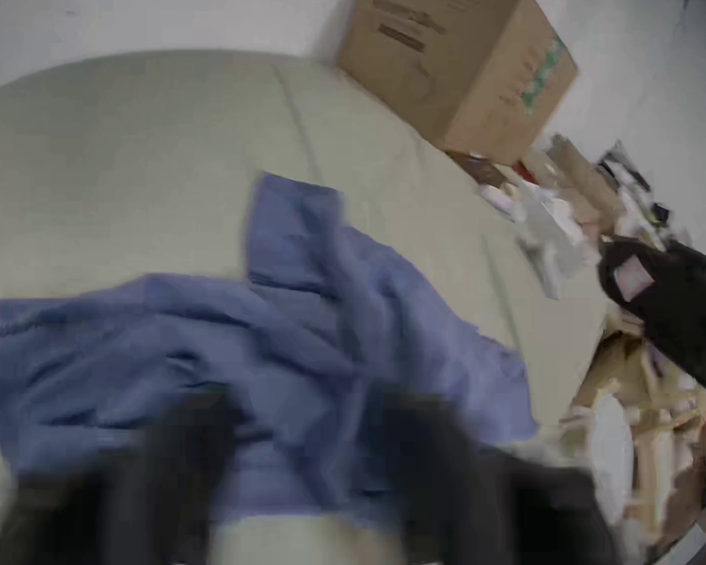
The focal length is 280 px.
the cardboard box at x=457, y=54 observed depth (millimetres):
519
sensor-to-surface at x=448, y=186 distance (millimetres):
541
